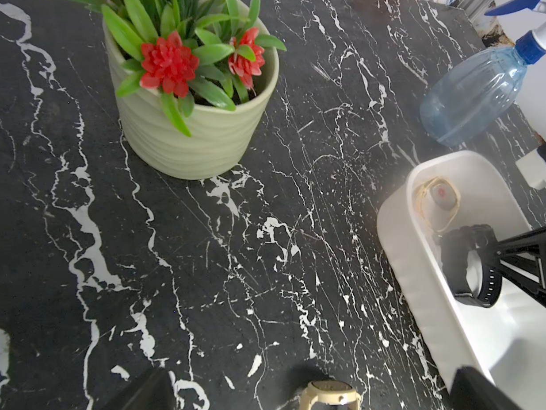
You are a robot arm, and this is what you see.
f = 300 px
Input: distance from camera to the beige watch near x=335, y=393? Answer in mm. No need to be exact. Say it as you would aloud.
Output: two hundred eight millimetres
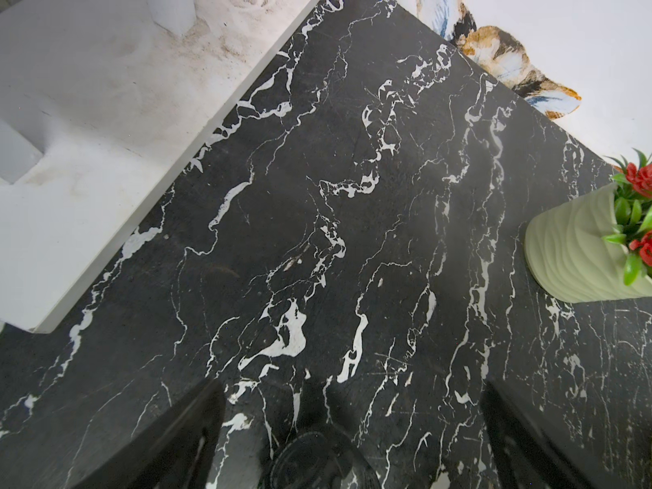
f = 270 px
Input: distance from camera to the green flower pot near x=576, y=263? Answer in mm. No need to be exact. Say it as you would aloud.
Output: two hundred fifty-five millimetres
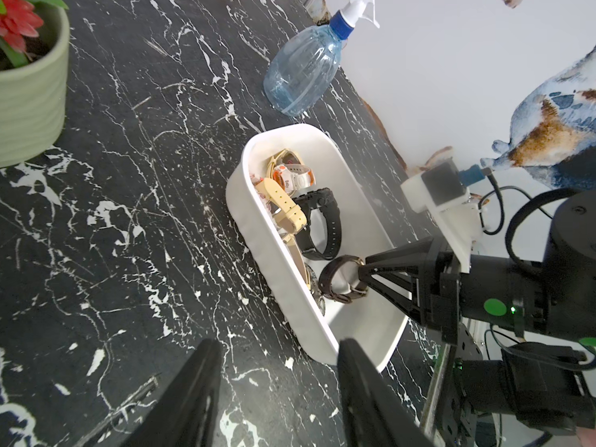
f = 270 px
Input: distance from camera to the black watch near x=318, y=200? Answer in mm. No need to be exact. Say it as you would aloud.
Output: three hundred twelve millimetres
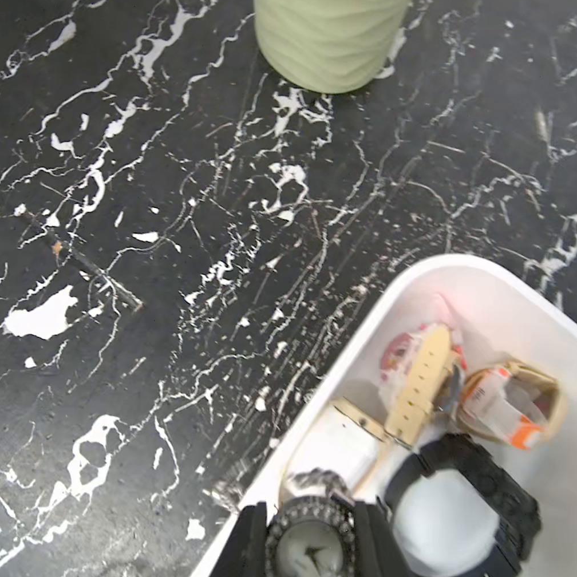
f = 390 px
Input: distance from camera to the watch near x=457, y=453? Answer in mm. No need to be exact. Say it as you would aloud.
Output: two hundred fourteen millimetres
